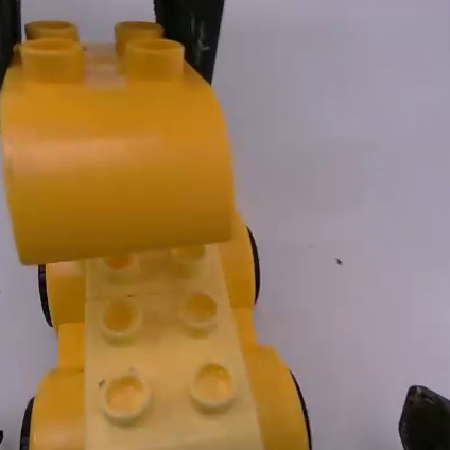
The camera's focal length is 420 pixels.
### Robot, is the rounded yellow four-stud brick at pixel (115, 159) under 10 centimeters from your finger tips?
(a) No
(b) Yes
b

